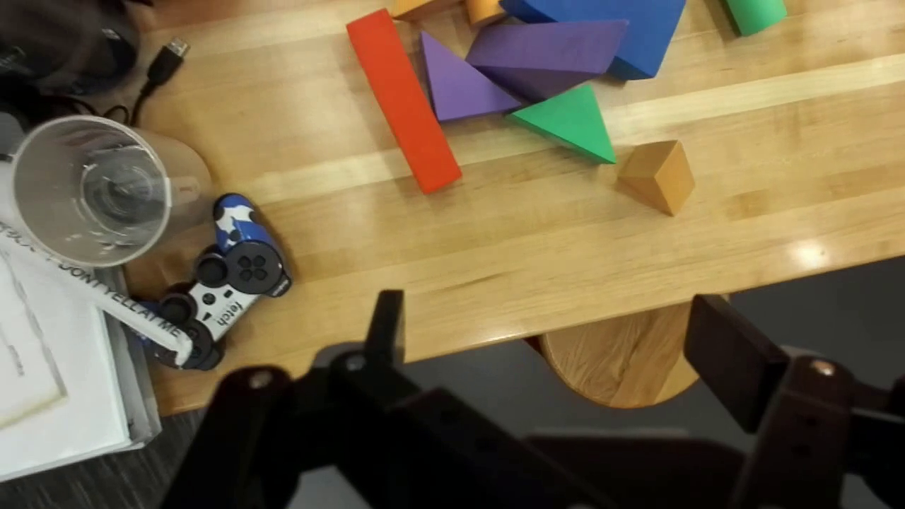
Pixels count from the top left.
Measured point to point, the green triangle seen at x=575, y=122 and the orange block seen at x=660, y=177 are nine centimetres apart.
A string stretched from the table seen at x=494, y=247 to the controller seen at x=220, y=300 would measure twenty-five centimetres.
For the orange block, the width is seven centimetres.
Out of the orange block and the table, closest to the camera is the orange block.
